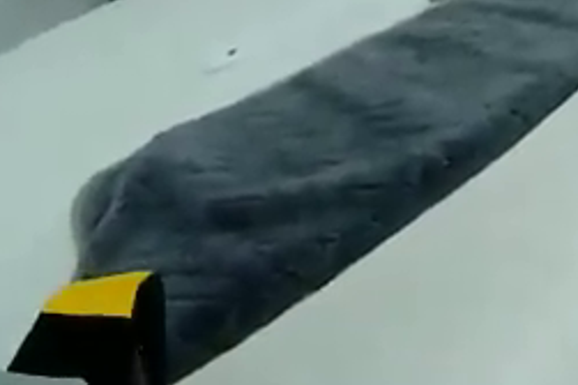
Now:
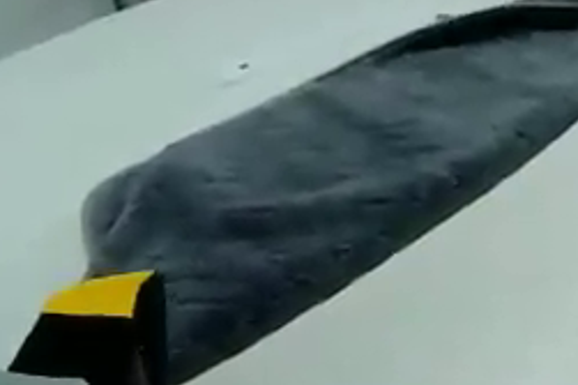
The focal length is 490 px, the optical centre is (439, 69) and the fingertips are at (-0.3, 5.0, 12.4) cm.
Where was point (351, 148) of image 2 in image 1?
[341, 133]
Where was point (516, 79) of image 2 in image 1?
[508, 55]
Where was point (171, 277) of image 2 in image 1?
[162, 274]
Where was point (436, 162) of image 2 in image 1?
[427, 143]
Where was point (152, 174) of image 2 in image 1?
[138, 168]
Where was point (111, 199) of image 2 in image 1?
[99, 195]
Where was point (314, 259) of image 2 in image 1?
[301, 249]
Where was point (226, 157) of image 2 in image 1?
[215, 147]
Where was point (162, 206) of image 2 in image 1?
[148, 200]
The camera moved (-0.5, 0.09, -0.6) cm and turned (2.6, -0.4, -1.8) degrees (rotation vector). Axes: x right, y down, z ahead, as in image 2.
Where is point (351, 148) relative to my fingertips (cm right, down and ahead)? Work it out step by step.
Same point in image 1: (341, 133)
Lens distortion: small
Corrected for the turn = (341, 133) rotated by (-2.6, 0.4, 1.8) degrees = (342, 153)
Shift in x = 342 - 351 = -9 px, too small to triangulate
Depth by eye ≈ 27.7 cm
Right of the camera ≈ -5.1 cm
Down from the camera ≈ 4.6 cm
Offset = (right, down, depth) - fingertips = (-5.1, 4.6, 27.7) - (-0.3, 5.0, 12.4) = (-4.8, -0.4, 15.3) cm
Between the fingers? no
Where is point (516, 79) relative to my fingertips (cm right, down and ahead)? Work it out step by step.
Same point in image 1: (508, 55)
Lens distortion: small
Corrected for the turn = (508, 55) rotated by (-2.6, 0.4, 1.8) degrees = (512, 79)
Shift in x = 512 - 516 = -4 px, too small to triangulate
Depth by eye ≈ 33.5 cm
Right of the camera = (x - centre x) · depth / focal length = (516 - 439) · 33.5 / 490 = 5.3 cm
Down from the camera = (y - centre y) · depth / focal length = (79 - 69) · 33.5 / 490 = 0.7 cm
Offset = (right, down, depth) - fingertips = (5.3, 0.7, 33.5) - (-0.3, 5.0, 12.4) = (5.6, -4.3, 21.1) cm
Between the fingers? no
